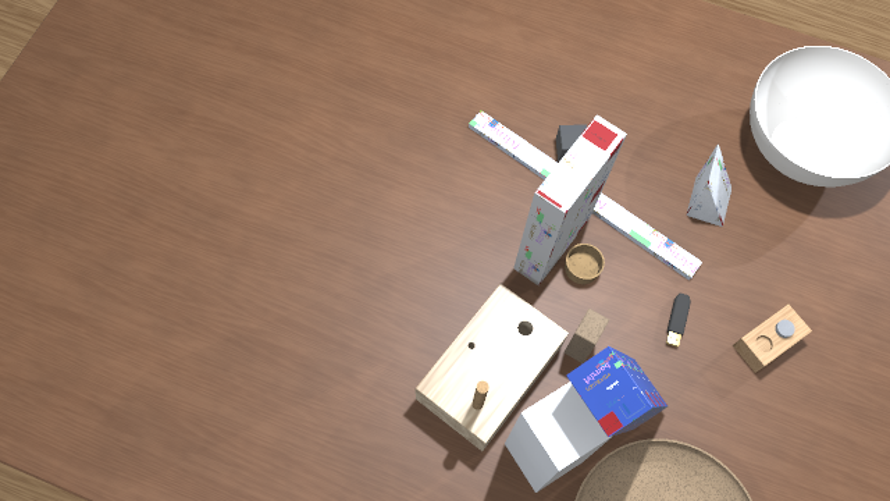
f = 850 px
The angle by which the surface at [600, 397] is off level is 23°.
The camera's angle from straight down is 22°.
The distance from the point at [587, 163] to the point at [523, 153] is 19.5 cm.
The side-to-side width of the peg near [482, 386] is 1.0 cm.
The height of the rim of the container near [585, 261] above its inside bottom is 1.7 cm.
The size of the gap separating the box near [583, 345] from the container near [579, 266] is 4.6 cm.
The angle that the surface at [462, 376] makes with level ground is 0°.
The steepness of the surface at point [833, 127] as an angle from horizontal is 39°.
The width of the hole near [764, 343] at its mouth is 1.7 cm.
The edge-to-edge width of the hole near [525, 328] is 1.4 cm.
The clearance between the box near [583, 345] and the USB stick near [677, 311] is 6.8 cm.
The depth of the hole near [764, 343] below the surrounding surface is 0.5 cm.
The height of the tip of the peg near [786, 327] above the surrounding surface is 0.6 cm.
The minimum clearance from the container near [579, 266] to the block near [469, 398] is 6.1 cm.
